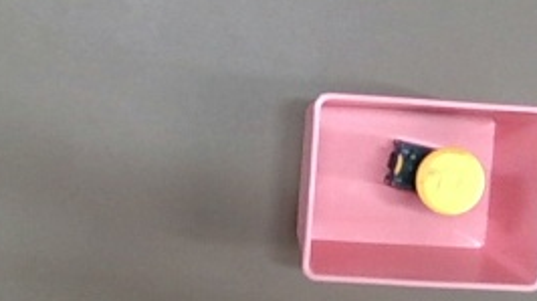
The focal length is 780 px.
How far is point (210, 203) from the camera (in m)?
0.521
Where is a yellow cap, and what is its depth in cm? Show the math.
Position in the image: (451, 172)
Endpoints: (416, 181), (485, 181)
Size in pixels = 485 - 416 = 69 px
Actual size ≈ 3.9 cm
Distance = focal length * actual size / size in pixels = 780 * 3.9 / 69 = 44.1 cm
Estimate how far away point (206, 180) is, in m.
0.520
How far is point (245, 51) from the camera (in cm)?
51.6
